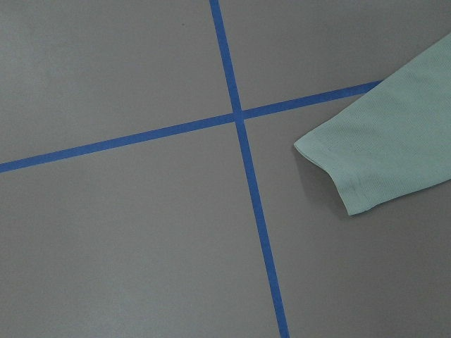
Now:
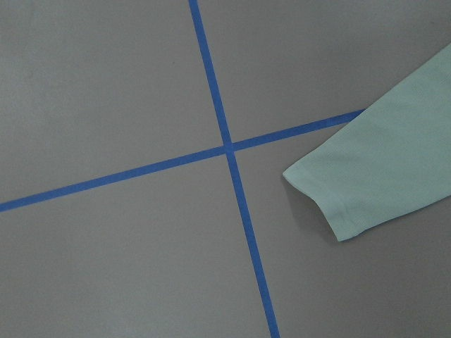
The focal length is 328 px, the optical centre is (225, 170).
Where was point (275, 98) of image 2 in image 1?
[288, 65]
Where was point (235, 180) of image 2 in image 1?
[243, 149]
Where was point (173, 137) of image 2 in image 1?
[180, 102]
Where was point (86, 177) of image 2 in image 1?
[88, 142]
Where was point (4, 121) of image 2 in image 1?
[3, 80]
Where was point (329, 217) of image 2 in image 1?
[341, 190]
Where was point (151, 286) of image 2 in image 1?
[152, 257]
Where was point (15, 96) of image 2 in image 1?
[15, 54]
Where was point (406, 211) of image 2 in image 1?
[420, 187]
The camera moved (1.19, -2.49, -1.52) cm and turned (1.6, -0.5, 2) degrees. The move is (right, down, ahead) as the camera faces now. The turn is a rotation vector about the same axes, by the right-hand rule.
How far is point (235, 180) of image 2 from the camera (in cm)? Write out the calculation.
Match in image 1: (243, 149)
Lens distortion: small
Corrected for the turn = (243, 149) rotated by (-1.6, 0.5, -2) degrees = (245, 158)
Shift in y = 158 − 180 = -22 px
Pixels from centre = 158 − 170 = -12 px
Depth = (focal length × move down − pixels from centre × move ahead) / shift = (328 × (-2.49) − (-12) × (-1.52)) / (-22) = (-816.72 − 18.24) / (-22) = -834.96 / (-22) = 38.0 cm
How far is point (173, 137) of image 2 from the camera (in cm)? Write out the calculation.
Match in image 1: (180, 102)
Lens distortion: small
Corrected for the turn = (180, 102) rotated by (-1.6, 0.5, -2) degrees = (181, 113)
Shift in y = 113 − 137 = -24 px
Pixels from centre = 113 − 170 = -57 px
Depth = (focal length × move down − pixels from centre × move ahead) / shift = (328 × (-2.49) − (-57) × (-1.52)) / (-24) = (-816.72 − 86.64) / (-24) = -903.36 / (-24) = 37.6 cm
